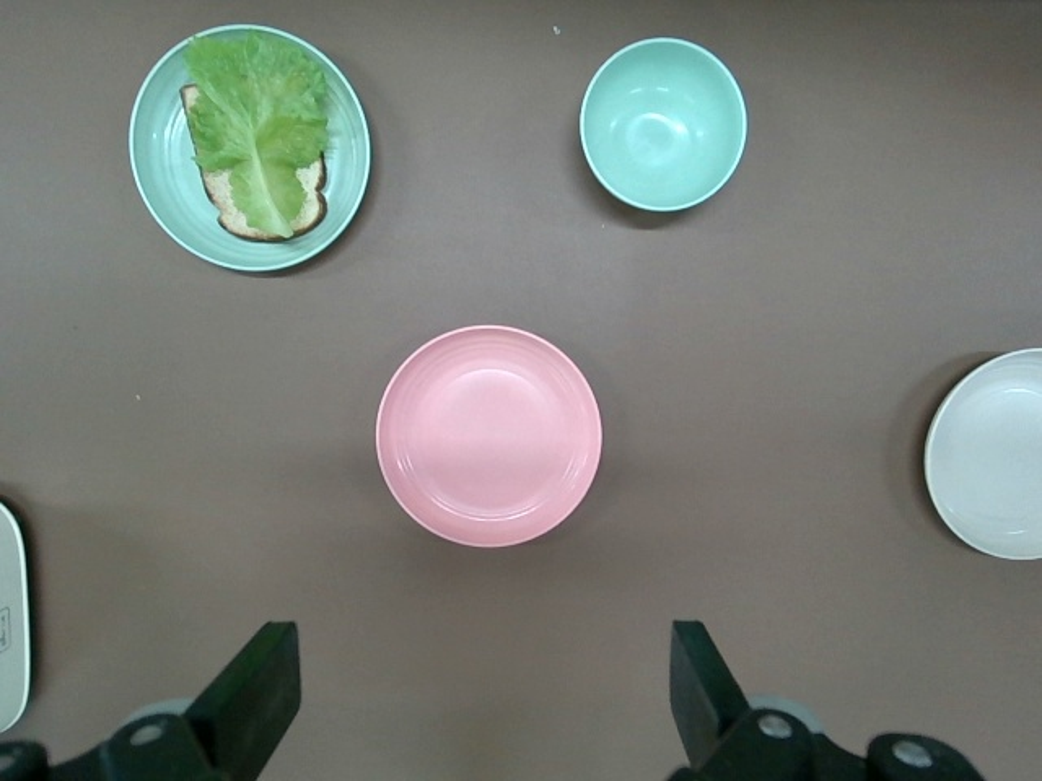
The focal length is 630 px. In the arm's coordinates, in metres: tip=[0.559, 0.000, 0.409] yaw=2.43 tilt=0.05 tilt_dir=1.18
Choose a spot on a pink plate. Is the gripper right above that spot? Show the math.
Pink plate: pixel (490, 418)
Where the gripper would land: (507, 404)
Gap right in the image ≈ -0.016 m
Gap up in the image ≈ -0.014 m
Image right, in the arm's axes = (cos(yaw), sin(yaw)) = (cos(2.43), sin(2.43)) = (-0.757, 0.653)
Image up, in the arm's axes = (-sin(yaw), cos(yaw)) = (-0.653, -0.757)
Move = gap right × image right + gap up × image up = -0.016 × (-0.757, 0.653) + (-0.014) × (-0.653, -0.757) = (0.021, 0.000) m
Goal = tip + move = (0.559, 0.000) + (0.021, 0.000) = (0.580, 0.000) m
Distance to move = √(0.021² + 0.000²) = 0.021 m
Lined up (within 0.02 m)? 0.021 ≥ 0.02, so no
